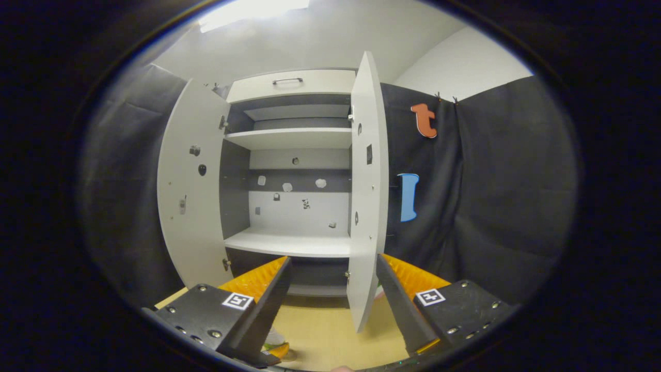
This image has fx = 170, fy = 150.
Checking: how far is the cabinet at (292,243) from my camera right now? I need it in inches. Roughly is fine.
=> 27
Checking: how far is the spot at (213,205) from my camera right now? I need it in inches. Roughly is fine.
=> 19
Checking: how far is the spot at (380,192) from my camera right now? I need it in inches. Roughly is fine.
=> 10
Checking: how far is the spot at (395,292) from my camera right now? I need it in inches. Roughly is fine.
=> 4
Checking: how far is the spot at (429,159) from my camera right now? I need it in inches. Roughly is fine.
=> 36
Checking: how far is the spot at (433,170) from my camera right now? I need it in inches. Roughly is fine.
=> 37
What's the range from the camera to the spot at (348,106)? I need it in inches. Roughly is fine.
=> 26
